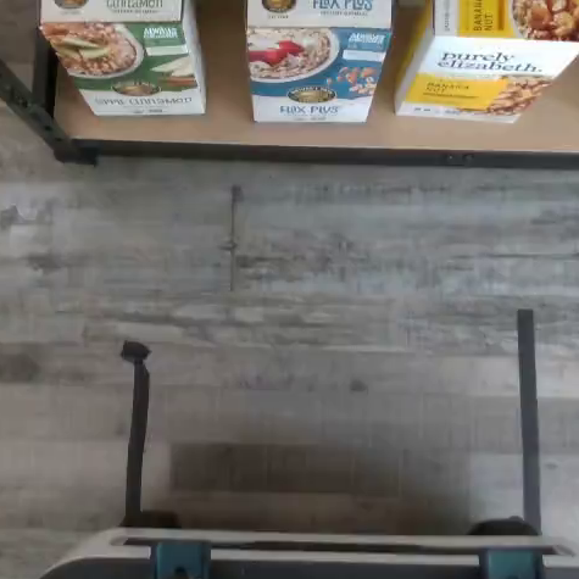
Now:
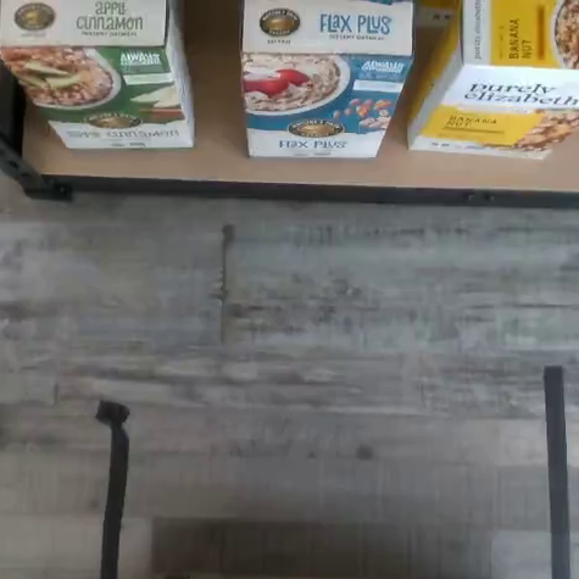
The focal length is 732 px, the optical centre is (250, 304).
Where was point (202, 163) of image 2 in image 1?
[213, 128]
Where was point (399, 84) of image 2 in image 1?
[381, 54]
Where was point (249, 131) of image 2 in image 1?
[254, 97]
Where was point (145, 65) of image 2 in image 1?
[164, 38]
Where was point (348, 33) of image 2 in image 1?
[336, 9]
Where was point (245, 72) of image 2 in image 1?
[249, 44]
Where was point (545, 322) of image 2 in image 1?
[518, 270]
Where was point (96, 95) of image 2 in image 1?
[122, 65]
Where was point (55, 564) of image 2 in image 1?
[85, 483]
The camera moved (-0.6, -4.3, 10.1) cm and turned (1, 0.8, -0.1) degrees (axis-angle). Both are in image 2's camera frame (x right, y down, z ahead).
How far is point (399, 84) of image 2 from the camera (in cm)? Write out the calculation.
Same point in image 1: (381, 54)
Lens distortion: small
With the camera's turn undone = (381, 54) rotated by (-1, -0.8, 0.1) degrees = (370, 69)
Parallax in x = 370 - 399 = -29 px
Pixels from centre = 370 - 250 = 120 px
Depth = (focal length * move right - pixels from centre * move ahead) / parallax = (732 * (-0.6) - 120 * 10.1) / (-29) = (-439.2 - 1212) / (-29) = -1651.2 / (-29) = 56.9 cm
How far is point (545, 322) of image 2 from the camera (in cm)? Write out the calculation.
Same point in image 1: (518, 270)
Lens distortion: small
With the camera's turn undone = (518, 270) rotated by (-1, -0.8, 0.1) degrees = (506, 283)
Parallax in x = 506 - 545 = -39 px
Pixels from centre = 506 - 250 = 256 px
Depth = (focal length * move right - pixels from centre * move ahead) / parallax = (732 * (-0.6) - 256 * 10.1) / (-39) = (-439.2 - 2585.6) / (-39) = -3024.8 / (-39) = 77.6 cm
